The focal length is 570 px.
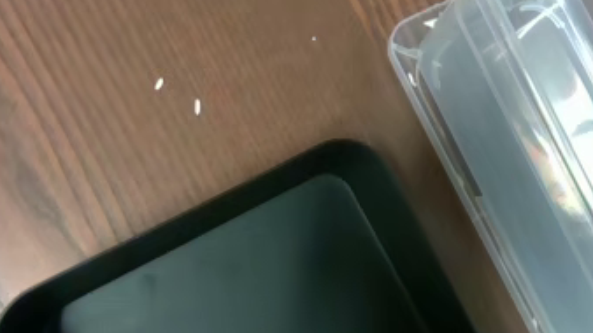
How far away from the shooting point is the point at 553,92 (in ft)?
1.145

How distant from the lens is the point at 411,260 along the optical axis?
30.4 centimetres

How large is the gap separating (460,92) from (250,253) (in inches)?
5.56

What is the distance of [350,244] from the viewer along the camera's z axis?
1.007 ft

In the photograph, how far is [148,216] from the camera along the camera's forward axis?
0.967ft

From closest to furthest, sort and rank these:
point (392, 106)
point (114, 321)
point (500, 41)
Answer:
1. point (500, 41)
2. point (114, 321)
3. point (392, 106)

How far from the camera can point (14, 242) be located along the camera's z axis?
11.10 inches

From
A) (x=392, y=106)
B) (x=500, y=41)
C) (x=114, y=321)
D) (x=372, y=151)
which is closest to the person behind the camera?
(x=500, y=41)

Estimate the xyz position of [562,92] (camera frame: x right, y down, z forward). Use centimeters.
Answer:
(17.0, -4.8, 35.0)

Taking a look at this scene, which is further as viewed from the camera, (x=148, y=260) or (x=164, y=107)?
(x=164, y=107)

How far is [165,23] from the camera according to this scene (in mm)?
317

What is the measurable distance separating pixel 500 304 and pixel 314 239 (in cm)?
11.7

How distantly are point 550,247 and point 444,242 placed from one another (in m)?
0.060

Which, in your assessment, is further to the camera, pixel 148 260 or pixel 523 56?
pixel 148 260

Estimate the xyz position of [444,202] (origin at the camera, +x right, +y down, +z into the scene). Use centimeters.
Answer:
(8.6, 2.1, 32.3)

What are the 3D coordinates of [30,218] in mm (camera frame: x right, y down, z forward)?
(-124, 25, 285)

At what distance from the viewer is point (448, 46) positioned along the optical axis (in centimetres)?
30.0

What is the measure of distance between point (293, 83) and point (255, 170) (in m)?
0.054

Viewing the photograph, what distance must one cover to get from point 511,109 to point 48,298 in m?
0.224

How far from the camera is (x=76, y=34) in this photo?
1.009 ft

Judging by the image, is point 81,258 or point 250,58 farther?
point 250,58

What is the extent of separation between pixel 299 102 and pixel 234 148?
4.4cm

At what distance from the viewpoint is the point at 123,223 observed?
0.292 meters
